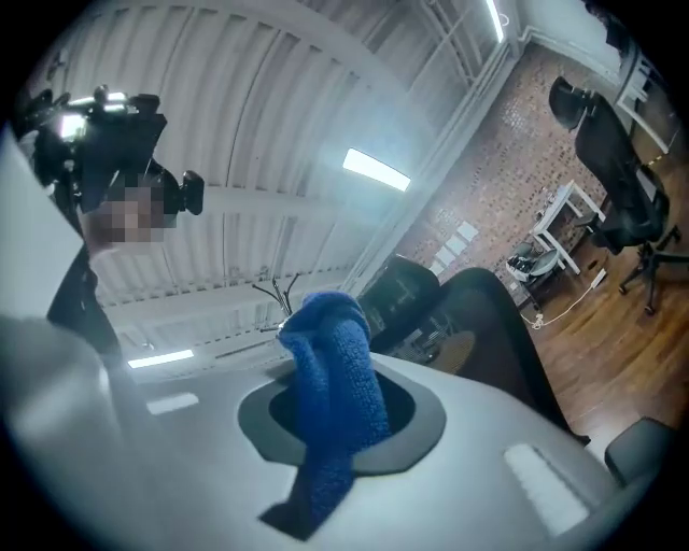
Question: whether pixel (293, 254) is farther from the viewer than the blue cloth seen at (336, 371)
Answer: yep

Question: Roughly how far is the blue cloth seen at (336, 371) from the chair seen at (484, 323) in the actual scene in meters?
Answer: 0.36

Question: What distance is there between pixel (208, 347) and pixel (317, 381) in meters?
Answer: 4.71

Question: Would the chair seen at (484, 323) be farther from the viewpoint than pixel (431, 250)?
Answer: nope

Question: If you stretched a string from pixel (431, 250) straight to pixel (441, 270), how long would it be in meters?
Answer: 0.41

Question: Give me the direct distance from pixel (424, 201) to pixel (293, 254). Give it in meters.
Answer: 2.49

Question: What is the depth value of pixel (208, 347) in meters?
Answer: 2.99

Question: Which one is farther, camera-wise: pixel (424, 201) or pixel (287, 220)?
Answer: pixel (424, 201)

